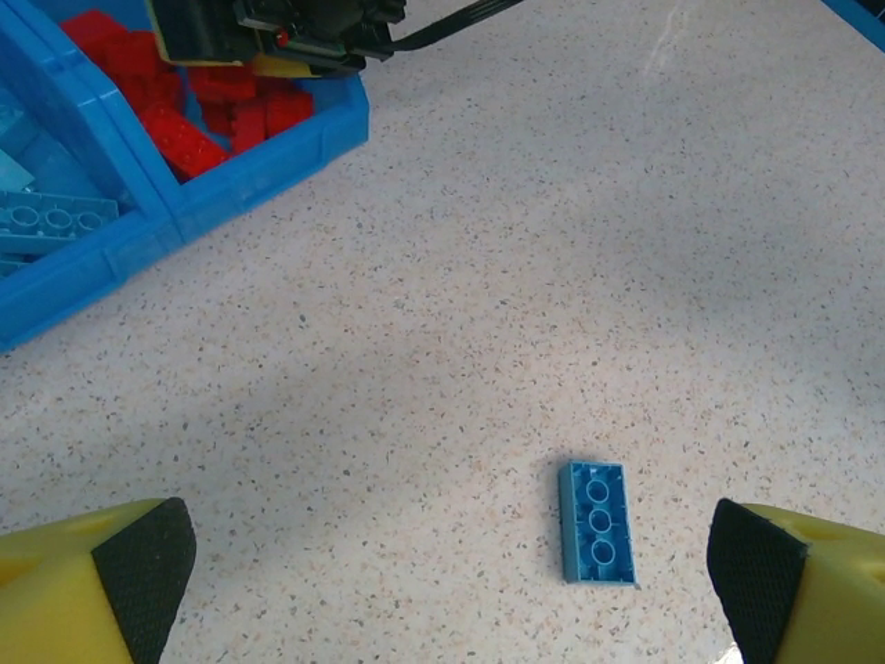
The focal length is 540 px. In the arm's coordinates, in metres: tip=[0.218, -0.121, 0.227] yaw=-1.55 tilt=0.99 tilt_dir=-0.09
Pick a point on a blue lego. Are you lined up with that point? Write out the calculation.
Blue lego: pixel (598, 549)
Going straight down, the gripper lands at: (384, 598)
Gap right in the image ≈ 0.114 m
Gap up in the image ≈ 0.025 m
Image right, in the arm's axes = (cos(yaw), sin(yaw)) = (cos(-1.55), sin(-1.55)) = (0.021, -1.000)
Image up, in the arm's axes = (-sin(yaw), cos(yaw)) = (1.000, 0.021)
Move = gap right × image right + gap up × image up = 0.114 × (0.021, -1.000) + 0.025 × (1.000, 0.021) = (0.027, -0.113) m
Target = tip + move = (0.218, -0.121) + (0.027, -0.113) = (0.245, -0.234) m
Length of the move = √(0.027² + (-0.113)²) = 0.116 m
Lined up (within 0.02 m)? 0.116 ≥ 0.02, so no
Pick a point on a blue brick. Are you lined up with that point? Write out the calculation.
Blue brick: pixel (38, 222)
Going straight down, the gripper lands at: (384, 598)
Gap right in the image ≈ -0.220 m
Gap up in the image ≈ 0.194 m
Image right, in the arm's axes = (cos(yaw), sin(yaw)) = (cos(-1.55), sin(-1.55)) = (0.021, -1.000)
Image up, in the arm's axes = (-sin(yaw), cos(yaw)) = (1.000, 0.021)
Move = gap right × image right + gap up × image up = -0.220 × (0.021, -1.000) + 0.194 × (1.000, 0.021) = (0.189, 0.224) m
Target = tip + move = (0.218, -0.121) + (0.189, 0.224) = (0.407, 0.103) m
Length of the move = √(0.189² + 0.224²) = 0.293 m
Lined up (within 0.02 m)? 0.293 ≥ 0.02, so no
